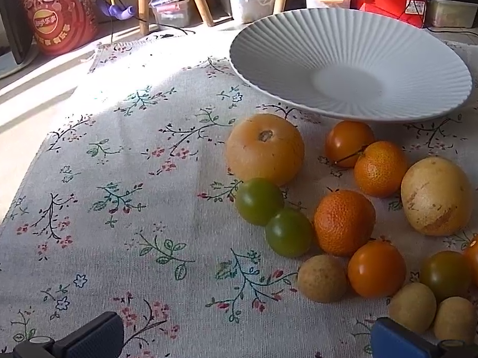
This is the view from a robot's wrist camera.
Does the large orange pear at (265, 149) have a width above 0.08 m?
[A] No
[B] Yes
[A] No
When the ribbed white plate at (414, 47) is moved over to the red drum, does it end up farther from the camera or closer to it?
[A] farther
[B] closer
[A] farther
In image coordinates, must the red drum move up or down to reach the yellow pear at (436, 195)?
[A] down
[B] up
[A] down
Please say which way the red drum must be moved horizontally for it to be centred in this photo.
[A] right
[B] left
[A] right
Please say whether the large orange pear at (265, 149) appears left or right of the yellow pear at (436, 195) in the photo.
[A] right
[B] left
[B] left
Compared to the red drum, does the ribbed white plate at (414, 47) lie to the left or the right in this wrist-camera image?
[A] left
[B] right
[B] right
